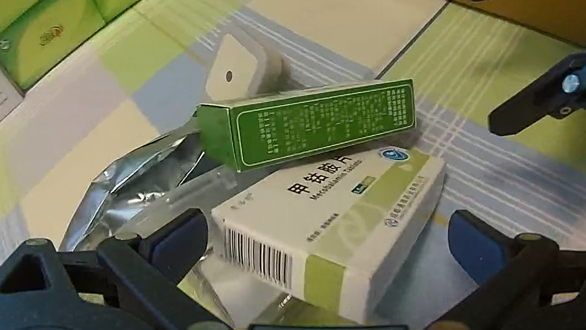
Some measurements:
Passing an item from the spot of the silver foil pouch seen at <139, 183> to the spot of the white plug adapter seen at <243, 67>, which image direction does it move: right or left?
Answer: right
Seen from the camera, is the motion left or right when the hand shifts sideways from where the white plug adapter seen at <243, 67> is to where the silver foil pouch seen at <139, 183> is?
Answer: left
